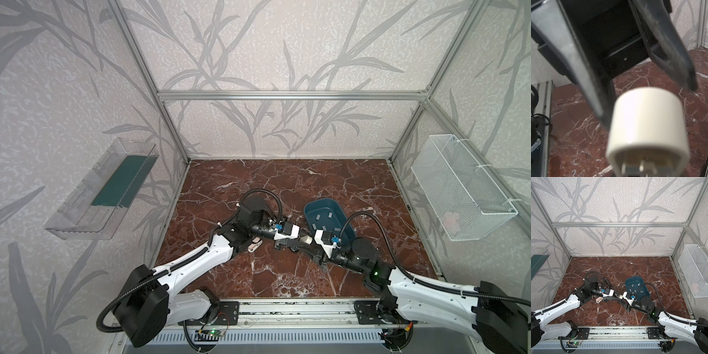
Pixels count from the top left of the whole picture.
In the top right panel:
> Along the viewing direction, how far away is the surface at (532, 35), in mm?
123mm
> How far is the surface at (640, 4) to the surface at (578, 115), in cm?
44.8cm
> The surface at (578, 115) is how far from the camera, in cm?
49.6cm
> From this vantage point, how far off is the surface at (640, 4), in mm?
79mm
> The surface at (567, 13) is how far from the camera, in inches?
3.7in
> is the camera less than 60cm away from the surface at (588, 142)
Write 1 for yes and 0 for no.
1
